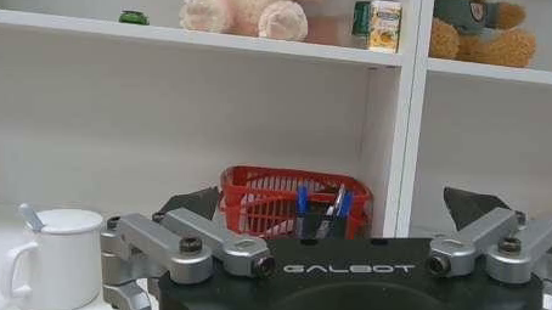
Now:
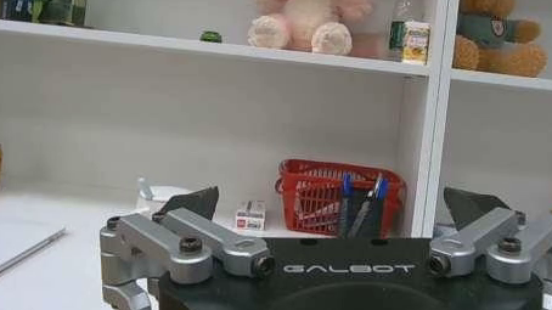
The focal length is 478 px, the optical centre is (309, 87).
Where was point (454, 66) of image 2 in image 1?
[430, 54]
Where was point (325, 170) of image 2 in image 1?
[277, 178]
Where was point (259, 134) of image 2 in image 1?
[199, 136]
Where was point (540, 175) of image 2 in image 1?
[521, 179]
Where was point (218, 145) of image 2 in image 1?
[149, 150]
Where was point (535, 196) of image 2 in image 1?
[515, 202]
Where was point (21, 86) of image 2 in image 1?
out of view
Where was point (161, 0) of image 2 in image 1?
out of view
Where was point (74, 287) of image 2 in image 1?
out of view
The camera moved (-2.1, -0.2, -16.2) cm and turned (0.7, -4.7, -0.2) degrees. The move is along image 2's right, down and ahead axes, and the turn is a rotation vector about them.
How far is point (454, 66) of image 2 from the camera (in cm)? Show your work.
Match in image 1: (430, 54)
Lens distortion: small
Corrected for the turn = (430, 54) rotated by (-0.7, 4.7, 0.2) degrees = (473, 60)
Parallax in x = 473 − 454 = 19 px
Pixels from centre = 473 − 309 = 164 px
Depth = (focal length × move right − pixels from centre × move ahead) / parallax = (478 × (-2.1) − 164 × (-16.2)) / 19 = (-1003.8 − (-2656.8)) / 19 = 1653 / 19 = 87.0 cm
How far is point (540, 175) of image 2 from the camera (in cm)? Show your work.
Match in image 1: (521, 179)
Lens distortion: small
Corrected for the turn = (521, 179) rotated by (-0.7, 4.7, 0.2) degrees = (570, 190)
Parallax in x = 570 − 540 = 30 px
Pixels from centre = 570 − 309 = 261 px
Depth = (focal length × move right − pixels from centre × move ahead) / parallax = (478 × (-2.1) − 261 × (-16.2)) / 30 = (-1003.8 − (-4228.2)) / 30 = 3224.4 / 30 = 107.5 cm
